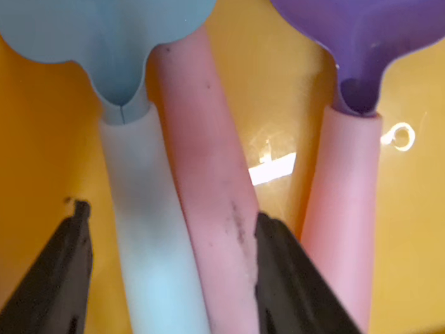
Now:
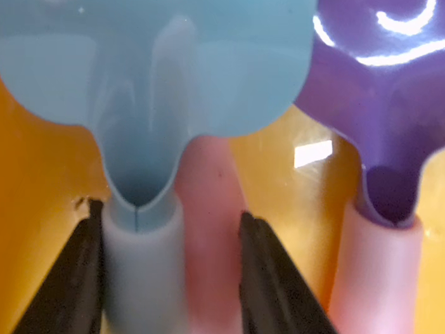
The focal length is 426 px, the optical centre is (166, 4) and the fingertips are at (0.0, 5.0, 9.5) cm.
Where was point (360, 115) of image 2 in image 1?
[337, 35]
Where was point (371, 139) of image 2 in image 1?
[346, 53]
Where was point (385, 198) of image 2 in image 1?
[354, 95]
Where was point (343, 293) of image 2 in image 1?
[322, 170]
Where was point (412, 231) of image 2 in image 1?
[375, 118]
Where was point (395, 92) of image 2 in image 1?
[364, 17]
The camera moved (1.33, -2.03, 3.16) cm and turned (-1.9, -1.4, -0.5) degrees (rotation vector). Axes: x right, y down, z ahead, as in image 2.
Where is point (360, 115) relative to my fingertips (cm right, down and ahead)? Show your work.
Same point in image 1: (337, 35)
Lens distortion: small
Without the rotation = (337, 35) rotated by (1.9, 1.4, 0.5) degrees = (349, 23)
Shift in y = 23 - 115 = -92 px
Pixels from centre = 23 - 4 = 19 px
Depth = (focal length * move down - pixels from centre * move ahead) / shift = (426 * (-2.03) - 19 * 3.16) / (-92) = (-864.78 - 60.04) / (-92) = -924.82 / (-92) = 10.1 cm
Right of the camera = (x - centre x) * depth / focal length = (360 - 166) * 10.1 / 426 = 4.6 cm
Down from the camera = (y - centre y) * depth / focal length = (115 - 4) * 10.1 / 426 = 2.6 cm
From the fingertips = (right, down, depth) - fingertips = (4.6, 2.6, 10.1) - (0.0, 5.0, 9.5) = (4.6, -2.4, 0.6) cm
Between the fingers? no
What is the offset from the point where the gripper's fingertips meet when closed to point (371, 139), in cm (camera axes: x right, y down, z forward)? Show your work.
Same point in image 1: (346, 53)
Lens distortion: small
Without the rotation = (346, 53) rotated by (1.9, 1.4, 0.5) degrees = (357, 41)
Shift in y = 41 - 139 = -98 px
Pixels from centre = 41 - 4 = 37 px
Depth = (focal length * move down - pixels from centre * move ahead) / shift = (426 * (-2.03) - 37 * 3.16) / (-98) = (-864.78 - 116.92) / (-98) = -981.7 / (-98) = 10.0 cm
Right of the camera: about 4.8 cm
Down from the camera: about 3.0 cm
From the fingertips = (right, down, depth) - fingertips = (4.8, 3.0, 10.0) - (0.0, 5.0, 9.5) = (4.8, -2.0, 0.5) cm
Between the fingers? maybe
